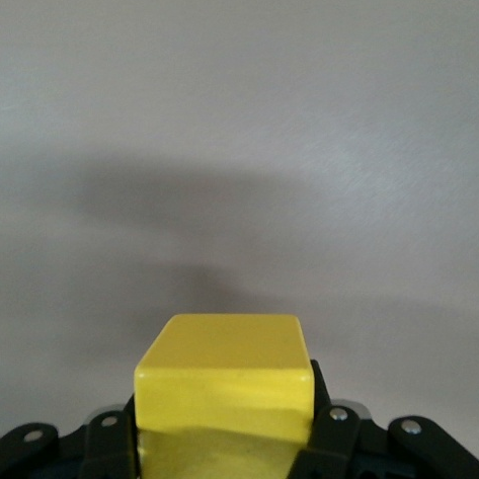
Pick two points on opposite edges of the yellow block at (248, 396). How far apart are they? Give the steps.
Physical span ≈ 4.8 cm
Edge pixels: (136, 396), (313, 396)
Span in the image = 313 - 136 = 177 px
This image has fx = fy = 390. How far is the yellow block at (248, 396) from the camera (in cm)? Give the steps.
Distance from the camera = focal length * physical span / span in the image = 390 * 4.8 / 177 = 10.6 cm
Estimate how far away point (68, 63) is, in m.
0.23
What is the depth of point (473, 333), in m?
0.24
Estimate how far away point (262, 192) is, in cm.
23.4
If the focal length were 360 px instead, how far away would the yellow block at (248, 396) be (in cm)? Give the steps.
Distance from the camera = focal length * physical span / span in the image = 360 * 4.8 / 177 = 9.8 cm
